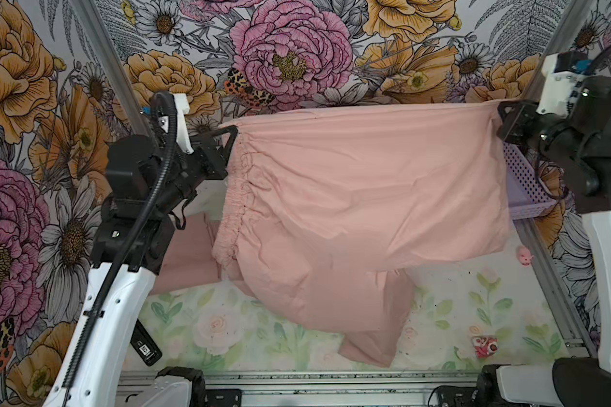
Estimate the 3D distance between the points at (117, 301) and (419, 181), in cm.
48.2
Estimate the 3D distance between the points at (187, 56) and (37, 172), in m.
0.473
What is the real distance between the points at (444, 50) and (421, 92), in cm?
14.0
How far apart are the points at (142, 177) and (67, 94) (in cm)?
56.0
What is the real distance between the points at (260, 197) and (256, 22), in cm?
54.7
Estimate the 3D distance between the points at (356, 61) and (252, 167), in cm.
55.4
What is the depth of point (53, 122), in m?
0.803
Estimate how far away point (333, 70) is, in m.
1.053
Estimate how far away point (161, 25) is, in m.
0.949
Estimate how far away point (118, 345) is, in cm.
42.2
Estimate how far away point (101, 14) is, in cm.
92.4
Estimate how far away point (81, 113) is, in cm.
90.3
